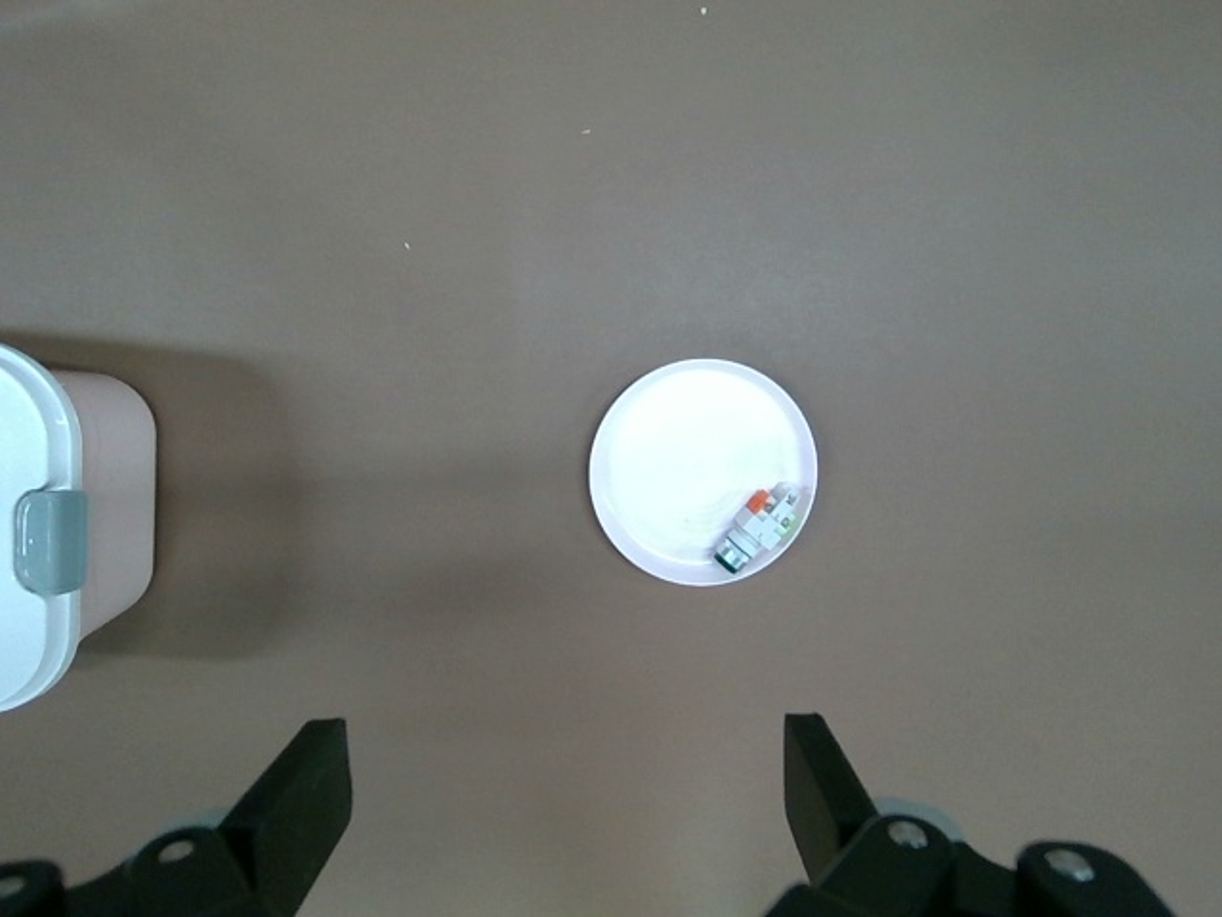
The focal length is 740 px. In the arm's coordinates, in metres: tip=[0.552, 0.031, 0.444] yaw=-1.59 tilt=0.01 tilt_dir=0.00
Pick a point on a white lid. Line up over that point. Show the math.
White lid: at (41, 428)
Where the gripper would land: (596, 476)
Offset right in the image ≈ -0.336 m
Offset up in the image ≈ 0.054 m
Image right, in the arm's axes = (cos(yaw), sin(yaw)) = (cos(-1.59), sin(-1.59)) = (-0.019, -1.000)
Image up, in the arm's axes = (-sin(yaw), cos(yaw)) = (1.000, -0.019)
Move = offset right * image right + offset up * image up = -0.336 * (-0.019, -1.000) + 0.054 * (1.000, -0.019) = (0.060, 0.335) m
Target = tip + move = (0.552, 0.031) + (0.060, 0.335) = (0.612, 0.366) m
Distance to move = sqrt(0.060^2 + 0.335^2) = 0.340 m
Lined up before moving (within 0.02 m)? 0.340 >= 0.02, so no
